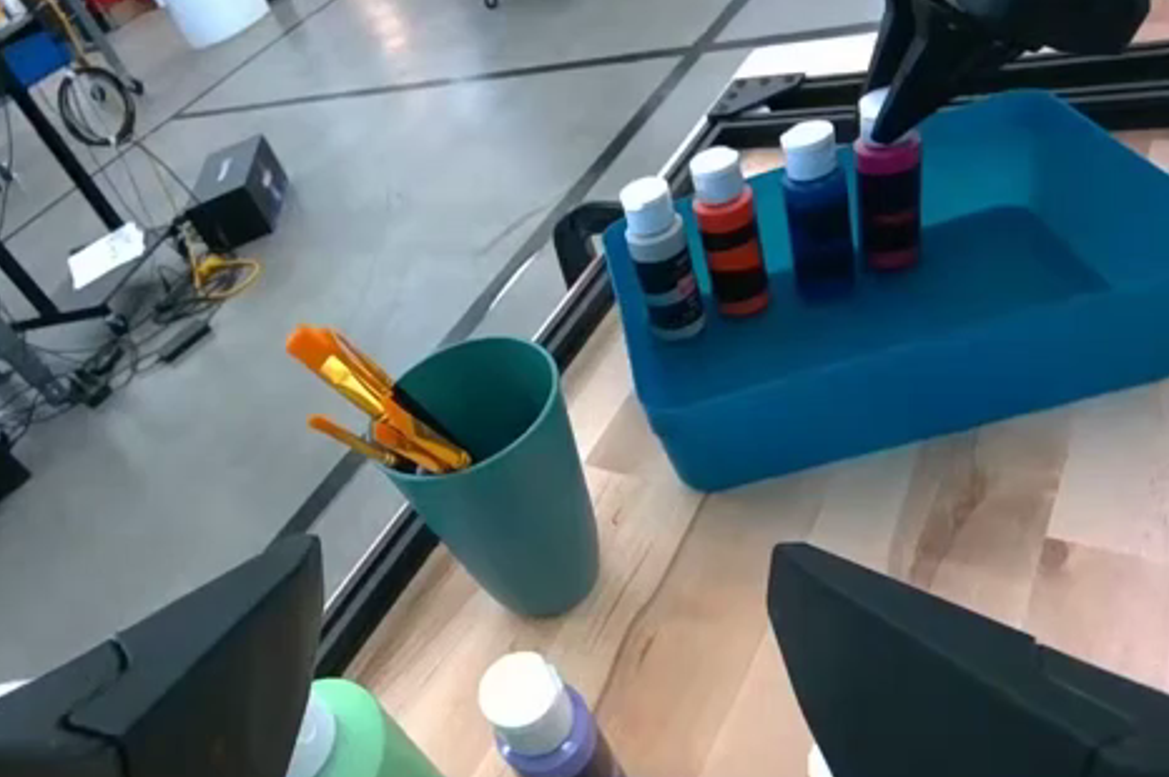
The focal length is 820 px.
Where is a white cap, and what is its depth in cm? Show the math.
Pixel: (525, 700)
Opposite edges: (496, 661), (559, 746)
Span in pixels = √((559 - 496)² + (746 - 661)²) = 106 px
True span ≈ 3.3 cm
Depth = focal length × true span / span in pixels = 820 × 3.3 / 106 = 25.5 cm
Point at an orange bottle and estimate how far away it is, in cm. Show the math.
Pixel: (726, 201)
Opposite edges: (714, 148), (742, 313)
Span in pixels = √((742 - 714)² + (313 - 148)²) = 167 px
True span ≈ 10.0 cm
Depth = focal length × true span / span in pixels = 820 × 10.0 / 167 = 49.1 cm
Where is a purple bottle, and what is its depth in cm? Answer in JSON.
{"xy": [553, 748], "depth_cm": 26.3}
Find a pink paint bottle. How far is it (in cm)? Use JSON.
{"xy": [886, 161], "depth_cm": 43.7}
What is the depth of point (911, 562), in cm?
34.8
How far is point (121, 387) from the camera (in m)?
2.671
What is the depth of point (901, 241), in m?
0.467
